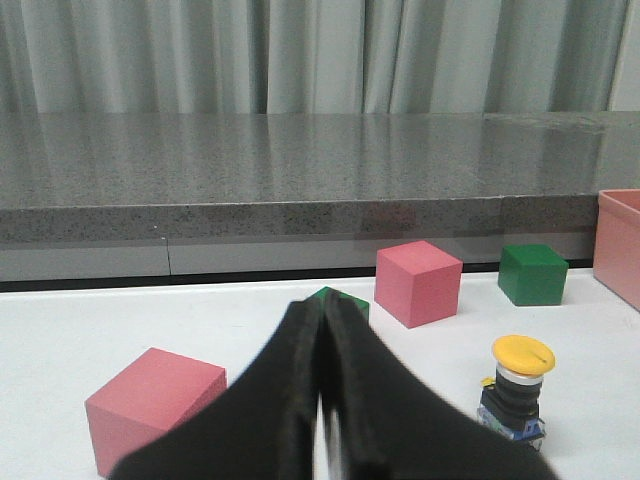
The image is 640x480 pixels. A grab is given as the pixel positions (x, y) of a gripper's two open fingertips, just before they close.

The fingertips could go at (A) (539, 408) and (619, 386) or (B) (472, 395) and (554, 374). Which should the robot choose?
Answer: B

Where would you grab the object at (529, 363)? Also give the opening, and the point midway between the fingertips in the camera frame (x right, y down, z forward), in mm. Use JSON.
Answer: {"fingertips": [[472, 372], [566, 399]], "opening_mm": 59, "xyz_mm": [132, 113, 332]}

